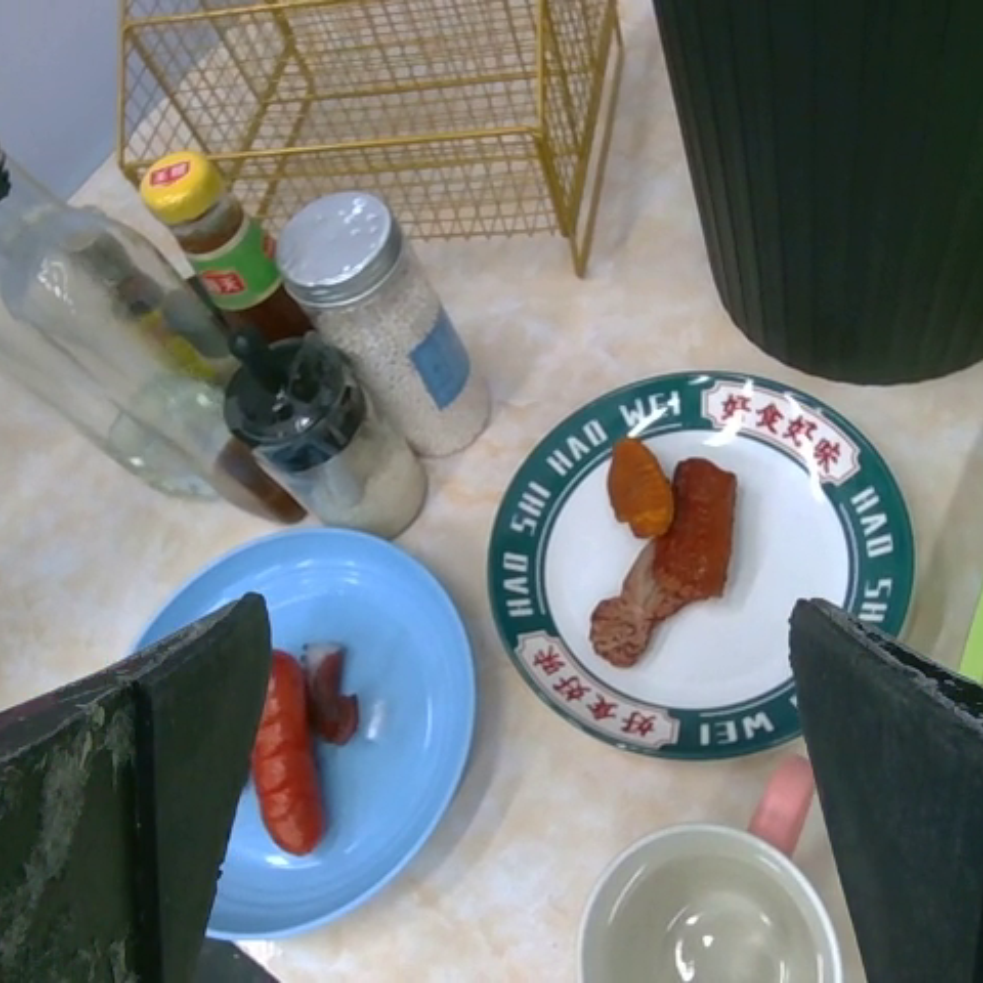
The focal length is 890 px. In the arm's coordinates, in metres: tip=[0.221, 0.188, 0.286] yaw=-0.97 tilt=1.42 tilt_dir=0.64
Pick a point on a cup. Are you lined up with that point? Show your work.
Cup: at (705, 906)
Going straight down, the gripper lands at: (653, 823)
Offset right in the image: about 0.011 m
Offset up in the image: about -0.019 m
Image right, in the arm's axes = (cos(yaw), sin(yaw)) = (cos(-0.97), sin(-0.97)) = (0.565, -0.825)
Image up, in the arm's axes = (-sin(yaw), cos(yaw)) = (0.825, 0.565)
Move = offset right * image right + offset up * image up = 0.011 * (0.565, -0.825) + (-0.019) * (0.825, 0.565) = (-0.009, -0.020) m
Goal = tip + move = (0.221, 0.188) + (-0.009, -0.020) = (0.212, 0.168) m
Distance to move = sqrt((-0.009)^2 + (-0.020)^2) = 0.022 m
Lined up (within 0.02 m)? 0.022 >= 0.02, so no
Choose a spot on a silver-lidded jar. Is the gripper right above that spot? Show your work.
Silver-lidded jar: at (361, 287)
Going straight down, the gripper lands at: (653, 823)
Offset right in the image: about -0.110 m
Offset up in the image: about 0.221 m
Image right, in the arm's axes = (cos(yaw), sin(yaw)) = (cos(-0.97), sin(-0.97)) = (0.565, -0.825)
Image up, in the arm's axes = (-sin(yaw), cos(yaw)) = (0.825, 0.565)
Move = offset right * image right + offset up * image up = -0.110 * (0.565, -0.825) + 0.221 * (0.825, 0.565) = (0.120, 0.216) m
Goal = tip + move = (0.221, 0.188) + (0.120, 0.216) = (0.341, 0.404) m
Distance to move = sqrt(0.120^2 + 0.216^2) = 0.247 m
Lined up (within 0.02 m)? 0.247 >= 0.02, so no
